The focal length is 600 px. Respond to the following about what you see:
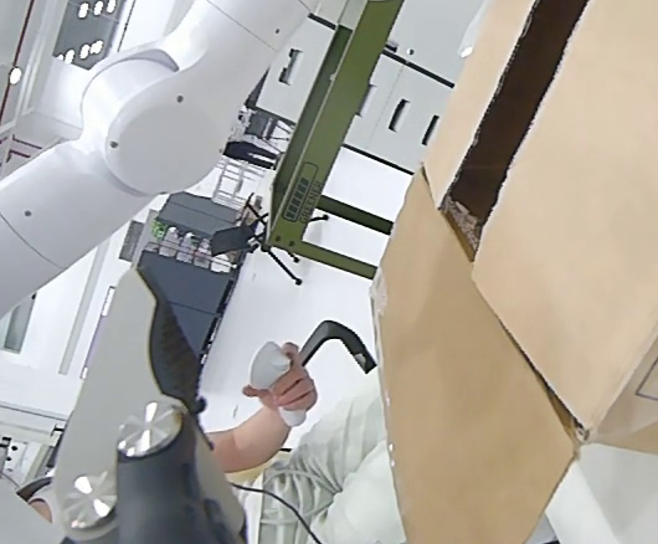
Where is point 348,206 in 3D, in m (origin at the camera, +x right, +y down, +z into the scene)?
(0.032, -0.151, 1.410)

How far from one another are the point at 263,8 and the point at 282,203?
58.6 centimetres

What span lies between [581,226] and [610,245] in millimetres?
19

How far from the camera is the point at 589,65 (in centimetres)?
22.3

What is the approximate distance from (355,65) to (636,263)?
2.864ft

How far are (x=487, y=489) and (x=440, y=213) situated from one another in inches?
7.43

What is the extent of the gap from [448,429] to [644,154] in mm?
164

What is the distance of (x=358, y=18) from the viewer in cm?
101.0

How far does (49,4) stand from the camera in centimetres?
681.8

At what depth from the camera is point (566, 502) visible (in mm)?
421

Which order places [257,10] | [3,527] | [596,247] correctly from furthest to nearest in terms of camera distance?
[257,10] → [3,527] → [596,247]

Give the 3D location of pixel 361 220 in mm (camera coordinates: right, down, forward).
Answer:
(64, -122, 1433)

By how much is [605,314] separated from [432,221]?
0.205 m

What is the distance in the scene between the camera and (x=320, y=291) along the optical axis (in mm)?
3935

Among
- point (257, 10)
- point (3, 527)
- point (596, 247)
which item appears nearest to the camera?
point (596, 247)

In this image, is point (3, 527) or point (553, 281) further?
point (3, 527)

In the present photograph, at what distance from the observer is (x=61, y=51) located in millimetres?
6995

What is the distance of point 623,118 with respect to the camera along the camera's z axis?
0.656 ft

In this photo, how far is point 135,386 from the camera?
0.101 meters

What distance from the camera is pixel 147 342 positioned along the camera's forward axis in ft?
0.357

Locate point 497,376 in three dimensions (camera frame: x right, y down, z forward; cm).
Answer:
(7.0, 4.7, 25.6)
